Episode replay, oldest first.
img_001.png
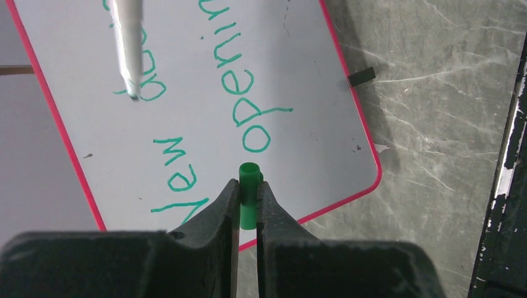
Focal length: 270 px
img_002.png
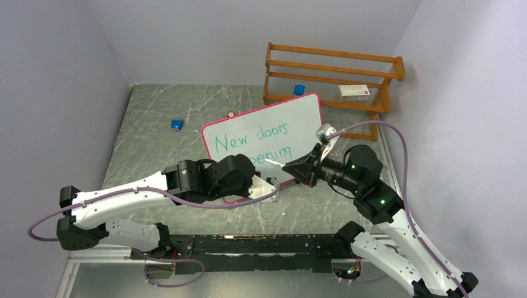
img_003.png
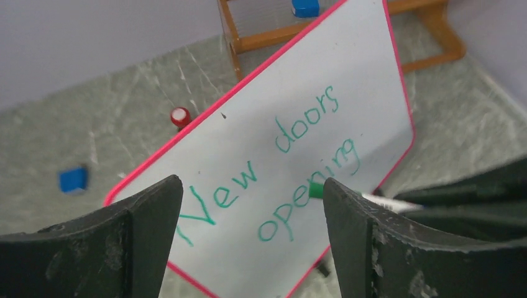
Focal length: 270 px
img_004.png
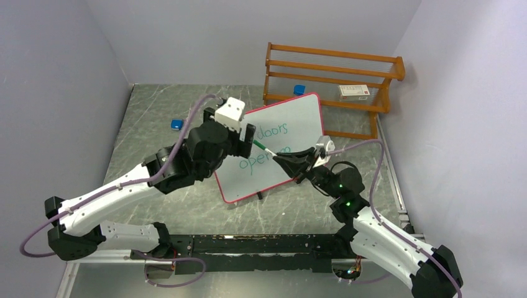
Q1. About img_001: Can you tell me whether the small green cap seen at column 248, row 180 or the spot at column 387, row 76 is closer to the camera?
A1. The small green cap seen at column 248, row 180

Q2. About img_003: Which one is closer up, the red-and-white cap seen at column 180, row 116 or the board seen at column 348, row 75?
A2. The board

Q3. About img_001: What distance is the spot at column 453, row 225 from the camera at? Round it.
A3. 31 cm

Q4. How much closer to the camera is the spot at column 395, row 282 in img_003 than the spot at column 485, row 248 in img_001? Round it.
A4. 22 cm

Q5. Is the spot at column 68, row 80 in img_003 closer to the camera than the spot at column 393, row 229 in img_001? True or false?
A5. False

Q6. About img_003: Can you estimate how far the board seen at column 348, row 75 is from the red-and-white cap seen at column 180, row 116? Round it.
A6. 29 cm

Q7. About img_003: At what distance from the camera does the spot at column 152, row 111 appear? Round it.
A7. 58 cm

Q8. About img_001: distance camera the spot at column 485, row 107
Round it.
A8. 26 cm

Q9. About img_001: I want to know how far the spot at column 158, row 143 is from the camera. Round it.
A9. 26 cm

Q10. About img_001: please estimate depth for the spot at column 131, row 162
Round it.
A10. 26 cm

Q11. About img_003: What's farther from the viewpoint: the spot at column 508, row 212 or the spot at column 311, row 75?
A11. The spot at column 311, row 75

